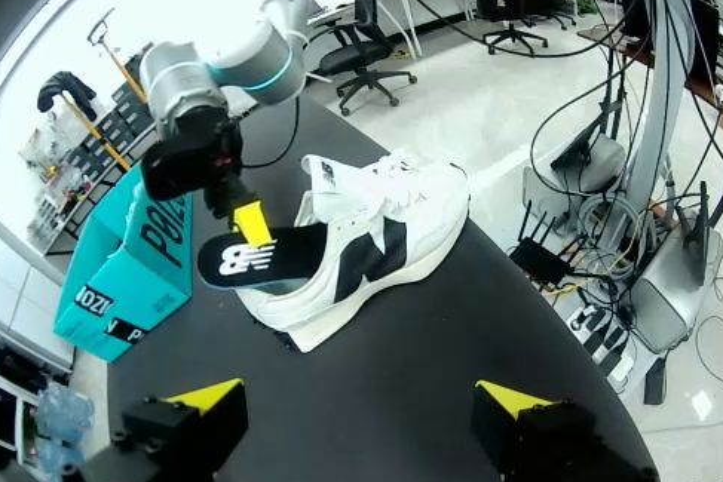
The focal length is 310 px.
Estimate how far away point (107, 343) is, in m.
0.452
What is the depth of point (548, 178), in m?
0.839
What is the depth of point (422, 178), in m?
0.334
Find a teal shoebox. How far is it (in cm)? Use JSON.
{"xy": [128, 281], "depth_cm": 39.6}
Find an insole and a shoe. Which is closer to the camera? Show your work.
Insole: at (230, 263), depth: about 27.3 cm
Shoe: at (395, 211), depth: about 31.4 cm
Comparison: 27.3 < 31.4
Answer: insole
